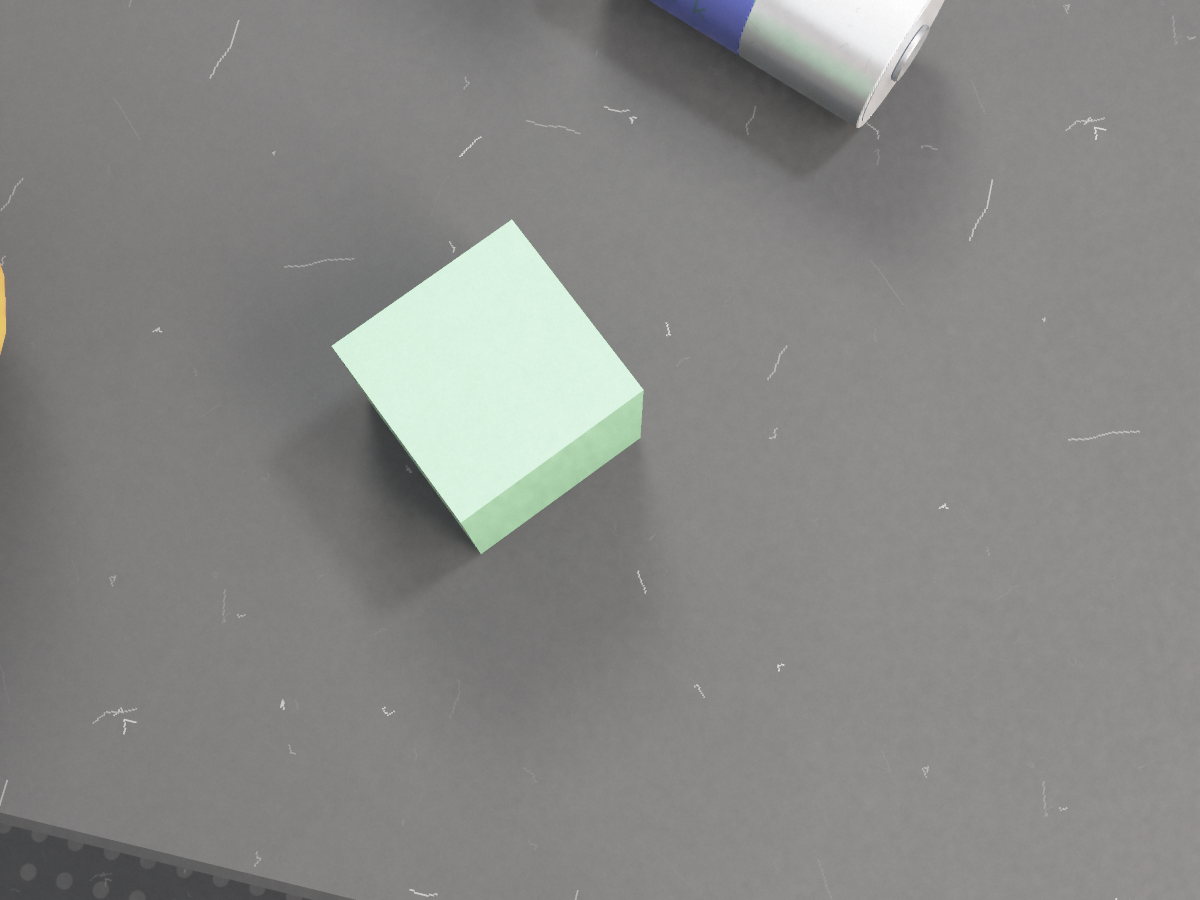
[request] What's the depth of the cube @ (495,385) in this frame? Reply in plain English.
[reply] About 24.8 cm.
[request] How much distance lies between the cube @ (495,385) and the point at (204,525), point to point? Reply in plain English.
[reply] Around 7.0 cm, point to point.
[request] How far apart are the point at (480,505) and the point at (859,201) in real space, point to point? Reply in plain English.
[reply] roughly 10.2 cm
[request] What is the depth value of the point at (817,95)? Reply in plain English.
[reply] I'd estimate 28.1 cm.
[request] Compute the depth of the point at (480,505) in camera coordinates. Reply in plain English.
[reply] Somewhere near 24.4 cm.
[request] Say the depth of the point at (86,475). Reply in plain English.
[reply] Roughly 28.4 cm.
